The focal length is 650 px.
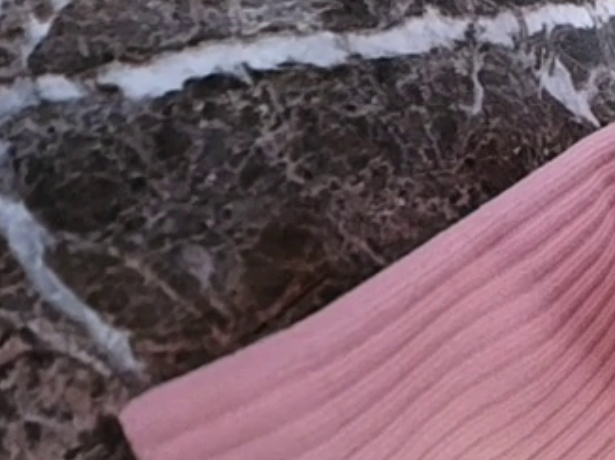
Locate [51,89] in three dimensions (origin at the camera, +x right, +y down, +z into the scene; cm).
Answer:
(-3.4, -2.0, 8.2)

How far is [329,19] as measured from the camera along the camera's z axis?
0.103m

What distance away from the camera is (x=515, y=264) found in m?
0.108

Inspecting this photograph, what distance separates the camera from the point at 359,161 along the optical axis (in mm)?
103

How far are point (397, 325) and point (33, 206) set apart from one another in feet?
0.184

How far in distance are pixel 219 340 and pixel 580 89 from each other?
93mm

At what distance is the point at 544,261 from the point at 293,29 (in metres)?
0.058

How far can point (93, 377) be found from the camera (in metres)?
0.083

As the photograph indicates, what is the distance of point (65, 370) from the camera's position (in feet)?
0.266

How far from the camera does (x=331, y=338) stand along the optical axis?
95 mm

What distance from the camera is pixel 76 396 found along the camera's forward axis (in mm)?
82

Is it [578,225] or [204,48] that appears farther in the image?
[578,225]

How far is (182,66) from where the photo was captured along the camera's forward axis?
0.298 ft

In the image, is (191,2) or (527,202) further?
(527,202)

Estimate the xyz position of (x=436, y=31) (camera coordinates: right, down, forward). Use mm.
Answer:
(24, -36, 112)

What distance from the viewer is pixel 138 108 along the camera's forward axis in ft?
0.288

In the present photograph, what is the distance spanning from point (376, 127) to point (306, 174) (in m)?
0.015

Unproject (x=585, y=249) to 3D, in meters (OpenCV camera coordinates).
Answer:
(0.052, 0.002, 0.114)
